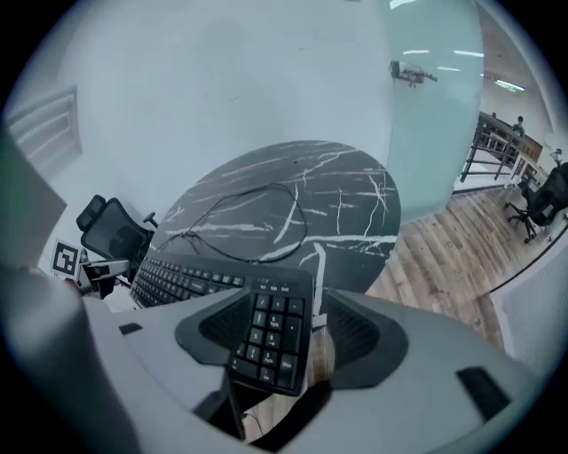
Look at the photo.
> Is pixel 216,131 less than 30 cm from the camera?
No.
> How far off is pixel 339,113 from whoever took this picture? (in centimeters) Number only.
53.1
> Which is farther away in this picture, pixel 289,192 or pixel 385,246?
pixel 289,192
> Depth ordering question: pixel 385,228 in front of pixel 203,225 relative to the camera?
Yes.
